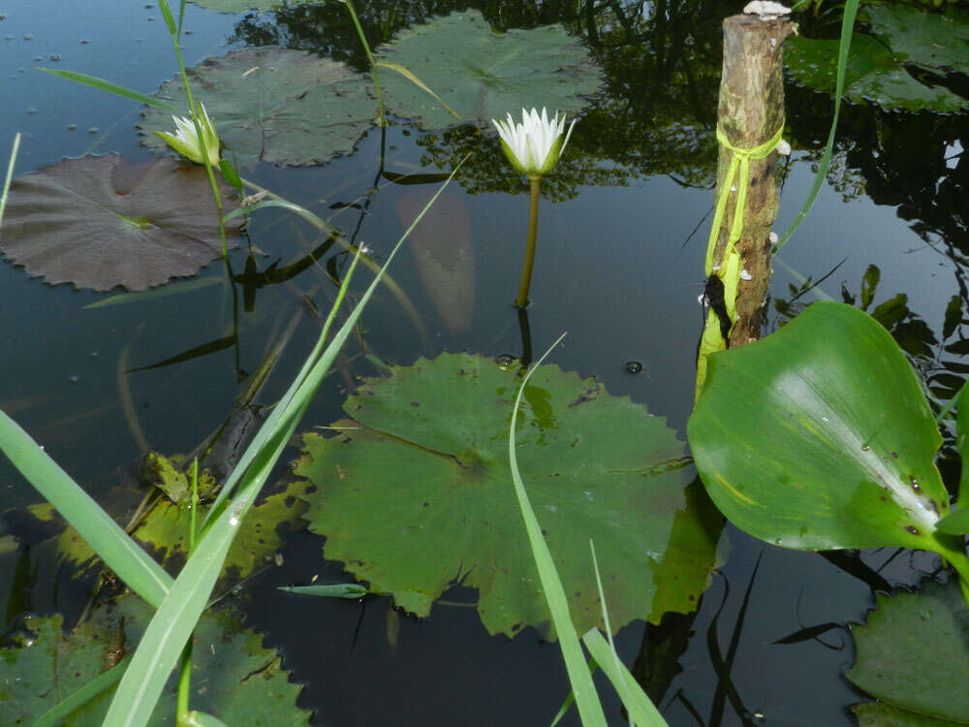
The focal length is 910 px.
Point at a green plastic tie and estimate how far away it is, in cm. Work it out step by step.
Position in the image: (741, 191)
Opposite edges: (706, 276), (782, 121)
Size in the image = sqrt((782 - 706)^2 + (276 - 121)^2) = 173 px
Physical size ≈ 12.4 cm
Depth = focal length * physical size / size in the image = 910 * 12.4 / 173 = 65.2 cm
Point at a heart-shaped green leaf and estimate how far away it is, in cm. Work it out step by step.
Position in the image: (467, 505)
Opposite edges: (301, 458), (708, 537)
Size in the image = sqrt((708 - 301)^2 + (537 - 458)^2) = 415 px
Physical size ≈ 31.7 cm
Depth = focal length * physical size / size in the image = 910 * 31.7 / 415 = 69.5 cm
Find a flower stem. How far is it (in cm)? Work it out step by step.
Position in the image: (530, 244)
Opposite edges: (522, 307), (537, 174)
Size in the image = sqrt((537 - 522)^2 + (307 - 174)^2) = 134 px
Physical size ≈ 12.8 cm
Depth = focal length * physical size / size in the image = 910 * 12.8 / 134 = 86.9 cm
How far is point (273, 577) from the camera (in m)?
0.670
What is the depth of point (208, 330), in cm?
87.5
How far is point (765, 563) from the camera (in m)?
0.682
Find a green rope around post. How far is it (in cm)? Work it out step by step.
Position in the image: (731, 249)
Opposite edges: (696, 398), (781, 121)
Size in the image = sqrt((781 - 696)^2 + (398 - 121)^2) = 290 px
Physical size ≈ 21.2 cm
Depth = focal length * physical size / size in the image = 910 * 21.2 / 290 = 66.5 cm
